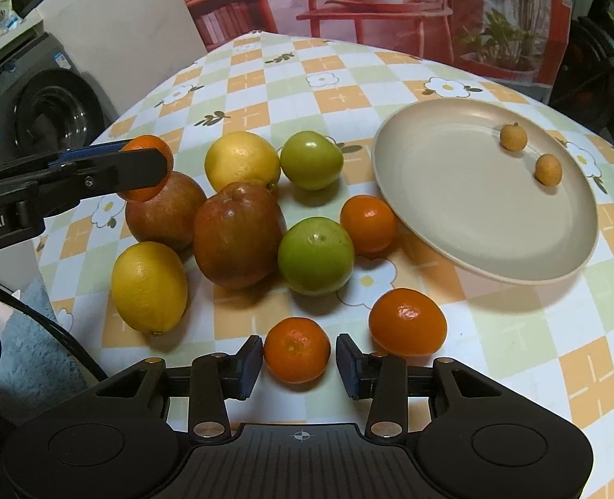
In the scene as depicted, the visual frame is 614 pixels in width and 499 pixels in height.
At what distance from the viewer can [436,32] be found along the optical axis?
0.670 metres

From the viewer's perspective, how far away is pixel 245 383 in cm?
9.6

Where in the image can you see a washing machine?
[42,110]

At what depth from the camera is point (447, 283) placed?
0.586 ft

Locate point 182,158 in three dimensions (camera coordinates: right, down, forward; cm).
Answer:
(-13.5, -10.1, 30.1)

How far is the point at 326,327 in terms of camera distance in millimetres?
179

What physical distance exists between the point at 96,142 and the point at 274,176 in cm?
40.6

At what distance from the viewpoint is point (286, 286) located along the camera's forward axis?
19.8 cm

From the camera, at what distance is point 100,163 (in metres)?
0.103

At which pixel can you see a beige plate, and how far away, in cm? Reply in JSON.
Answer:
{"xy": [466, 215], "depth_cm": 19.8}

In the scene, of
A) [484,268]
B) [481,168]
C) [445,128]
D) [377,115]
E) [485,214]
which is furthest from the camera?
[377,115]

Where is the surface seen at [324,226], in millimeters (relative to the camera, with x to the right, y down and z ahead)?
(9, -12, 162)

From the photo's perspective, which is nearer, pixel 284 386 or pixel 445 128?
pixel 284 386

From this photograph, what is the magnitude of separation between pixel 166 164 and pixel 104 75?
1.321 m

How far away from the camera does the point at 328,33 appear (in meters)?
0.702

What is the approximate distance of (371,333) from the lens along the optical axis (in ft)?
0.516

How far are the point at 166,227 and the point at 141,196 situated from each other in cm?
6.7

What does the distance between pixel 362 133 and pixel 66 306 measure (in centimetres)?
33.9

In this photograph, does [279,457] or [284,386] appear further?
[284,386]
